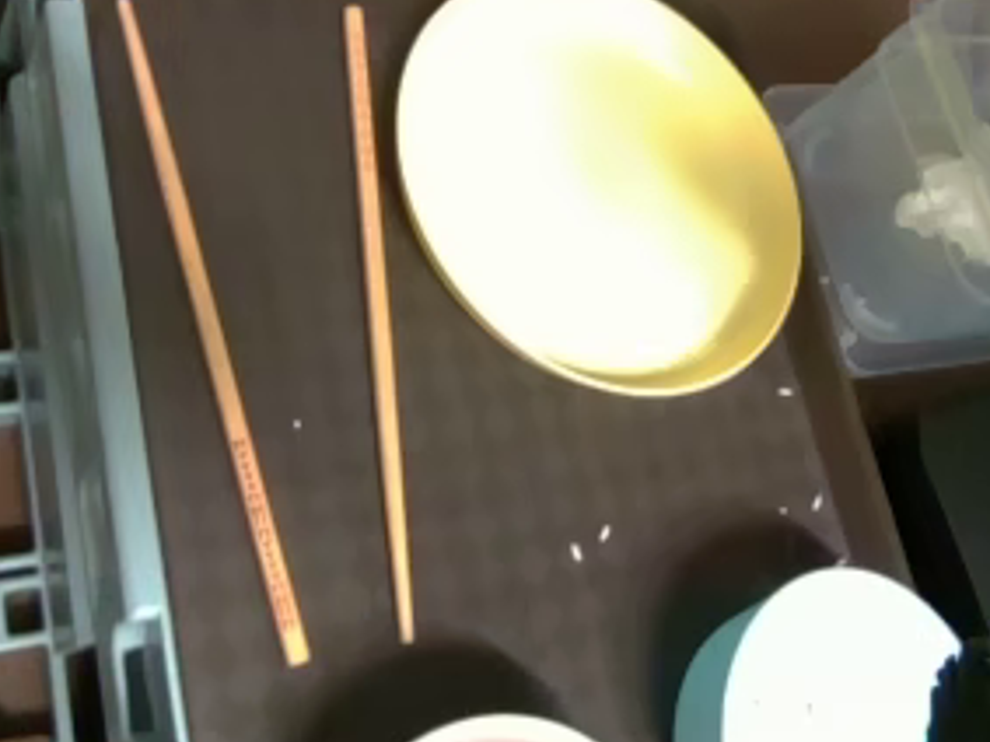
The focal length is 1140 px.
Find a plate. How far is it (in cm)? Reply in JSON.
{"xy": [603, 204], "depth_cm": 46.5}
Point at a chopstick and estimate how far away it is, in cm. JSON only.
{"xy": [138, 50], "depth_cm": 40.3}
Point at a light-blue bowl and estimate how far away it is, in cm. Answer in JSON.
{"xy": [851, 607], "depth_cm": 42.5}
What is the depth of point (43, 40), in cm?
29.9
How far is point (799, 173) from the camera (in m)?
0.51
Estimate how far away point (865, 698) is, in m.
0.42
